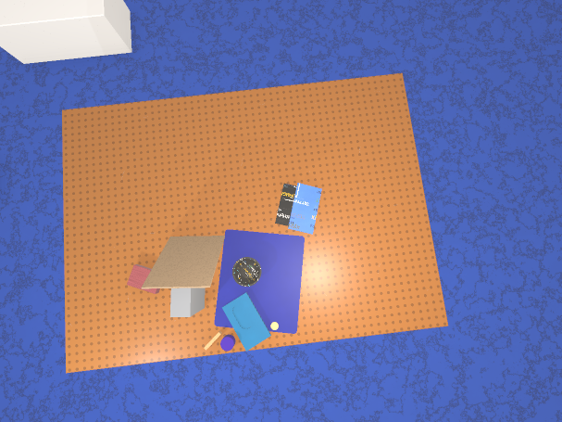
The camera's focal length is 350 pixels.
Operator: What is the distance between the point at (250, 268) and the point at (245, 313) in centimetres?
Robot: 13.4 centimetres
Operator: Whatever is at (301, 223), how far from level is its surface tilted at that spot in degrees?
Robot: 12°
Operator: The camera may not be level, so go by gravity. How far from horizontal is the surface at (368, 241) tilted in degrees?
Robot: 0°
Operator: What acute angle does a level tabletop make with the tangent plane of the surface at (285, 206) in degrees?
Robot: 0°
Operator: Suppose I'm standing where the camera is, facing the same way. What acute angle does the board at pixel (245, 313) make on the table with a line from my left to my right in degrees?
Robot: 59°
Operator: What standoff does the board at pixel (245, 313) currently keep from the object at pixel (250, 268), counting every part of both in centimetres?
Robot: 2.3 centimetres
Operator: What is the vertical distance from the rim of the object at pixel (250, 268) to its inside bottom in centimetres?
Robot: 3.5 centimetres
